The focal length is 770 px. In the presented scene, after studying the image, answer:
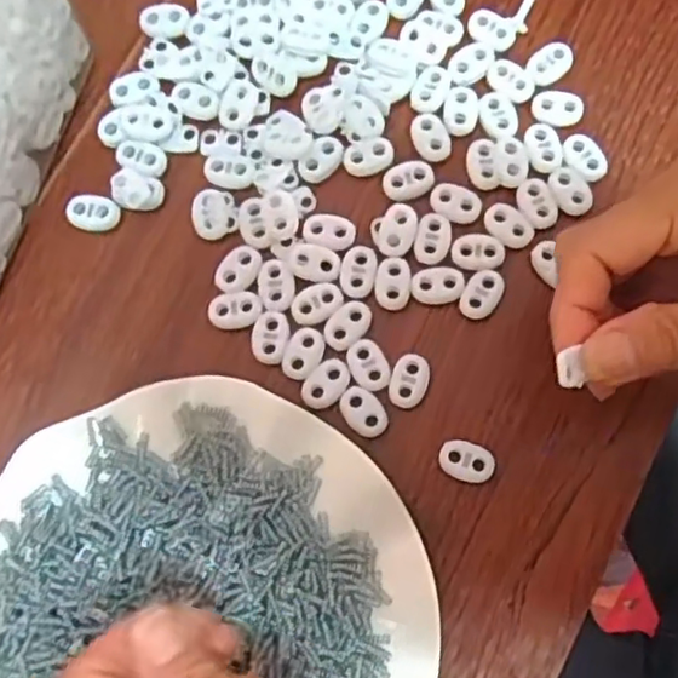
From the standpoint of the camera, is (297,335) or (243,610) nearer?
(243,610)

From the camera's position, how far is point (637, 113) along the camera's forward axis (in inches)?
13.58

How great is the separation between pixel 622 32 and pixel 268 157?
0.174 meters

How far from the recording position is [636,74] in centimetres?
34.9

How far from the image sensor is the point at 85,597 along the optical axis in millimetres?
290

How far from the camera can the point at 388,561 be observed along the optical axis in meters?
0.287

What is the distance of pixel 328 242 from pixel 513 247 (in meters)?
0.080

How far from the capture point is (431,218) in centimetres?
33.3

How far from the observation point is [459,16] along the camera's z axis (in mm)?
355

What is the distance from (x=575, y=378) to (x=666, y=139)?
0.160 metres

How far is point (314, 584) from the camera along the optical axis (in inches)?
11.46

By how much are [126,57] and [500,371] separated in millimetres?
223

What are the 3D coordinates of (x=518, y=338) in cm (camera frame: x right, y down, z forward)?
(7.6, 0.0, 32.0)

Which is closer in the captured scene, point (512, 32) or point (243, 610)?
point (243, 610)

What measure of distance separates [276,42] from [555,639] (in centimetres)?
28.4

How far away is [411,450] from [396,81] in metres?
0.164

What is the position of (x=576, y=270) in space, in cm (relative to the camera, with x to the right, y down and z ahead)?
(7.7, -2.2, 24.4)

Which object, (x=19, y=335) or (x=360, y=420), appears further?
(x=19, y=335)

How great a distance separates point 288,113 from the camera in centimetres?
35.3

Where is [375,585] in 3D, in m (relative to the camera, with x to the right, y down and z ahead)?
(0.014, 0.093, 0.285)

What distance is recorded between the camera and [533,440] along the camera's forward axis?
308 mm
